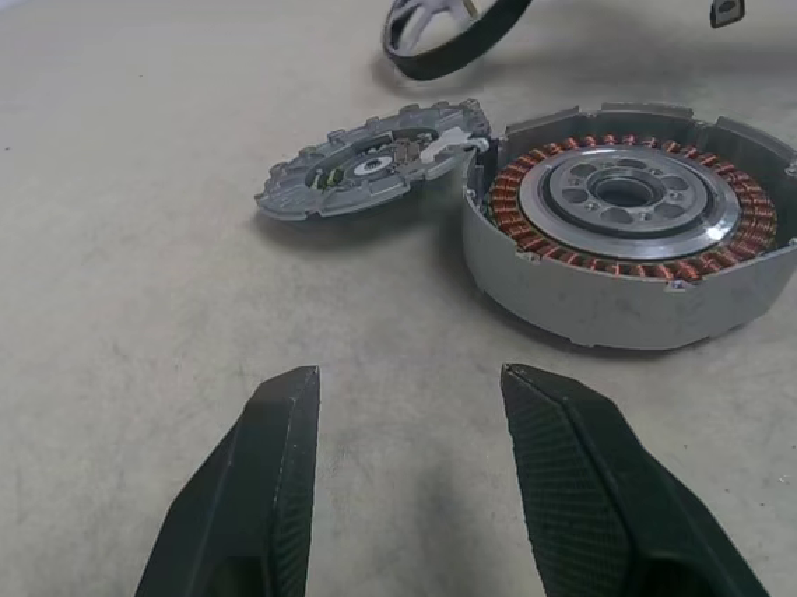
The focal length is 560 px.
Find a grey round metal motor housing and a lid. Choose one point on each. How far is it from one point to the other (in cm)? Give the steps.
Grey round metal motor housing: at (680, 207), depth ≈ 13.3 cm
Lid: at (367, 165), depth ≈ 18.0 cm
Offset across the image ≈ 7.9 cm
Depth offset = 18.0 − 13.3 = 4.7 cm
Total distance = √(offset across the image² + depth offset²) = √(7.9² + 4.7²) = 9.2 cm
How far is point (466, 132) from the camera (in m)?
0.16
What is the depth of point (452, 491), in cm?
10.6
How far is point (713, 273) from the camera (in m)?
0.11
